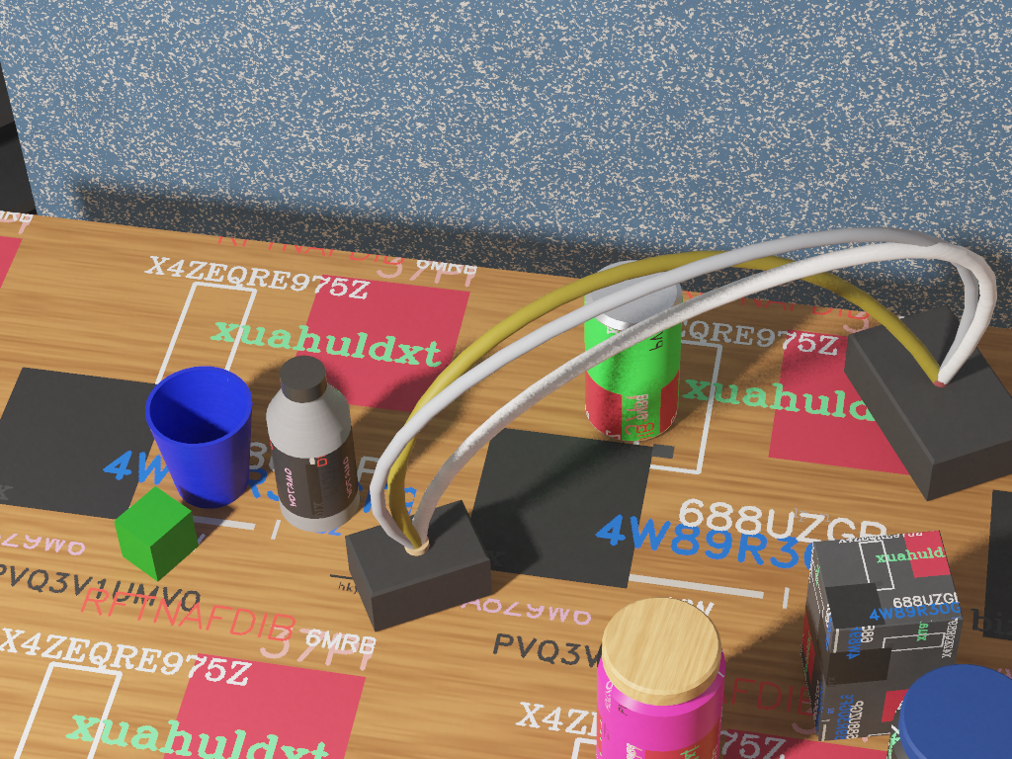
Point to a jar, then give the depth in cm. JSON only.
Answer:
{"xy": [659, 683], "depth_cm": 138.4}

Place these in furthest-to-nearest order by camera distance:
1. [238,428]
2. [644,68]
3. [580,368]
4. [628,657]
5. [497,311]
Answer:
[644,68]
[497,311]
[238,428]
[580,368]
[628,657]

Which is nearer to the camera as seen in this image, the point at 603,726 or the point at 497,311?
the point at 603,726

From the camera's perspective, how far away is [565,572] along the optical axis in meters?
1.606

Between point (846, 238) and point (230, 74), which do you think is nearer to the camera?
point (846, 238)

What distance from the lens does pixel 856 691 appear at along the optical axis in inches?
58.00

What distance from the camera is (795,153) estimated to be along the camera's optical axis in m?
2.016

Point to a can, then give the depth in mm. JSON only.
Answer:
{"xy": [637, 373], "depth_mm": 1621}

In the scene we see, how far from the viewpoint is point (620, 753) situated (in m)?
1.438

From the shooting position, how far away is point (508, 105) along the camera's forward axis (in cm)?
203.6

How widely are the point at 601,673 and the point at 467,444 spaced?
0.191 meters

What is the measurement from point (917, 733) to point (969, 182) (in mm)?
740

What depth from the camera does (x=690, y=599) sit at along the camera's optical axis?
1.589 m

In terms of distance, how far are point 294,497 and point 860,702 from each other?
0.403 meters

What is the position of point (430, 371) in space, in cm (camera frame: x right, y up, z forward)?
(-5.5, 0.6, 172.9)

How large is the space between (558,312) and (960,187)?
1.432 feet

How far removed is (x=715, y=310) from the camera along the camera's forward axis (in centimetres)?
176.1

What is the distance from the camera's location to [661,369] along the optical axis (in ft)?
5.336

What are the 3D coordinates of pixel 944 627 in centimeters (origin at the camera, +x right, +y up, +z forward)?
(26.2, -14.8, 143.0)
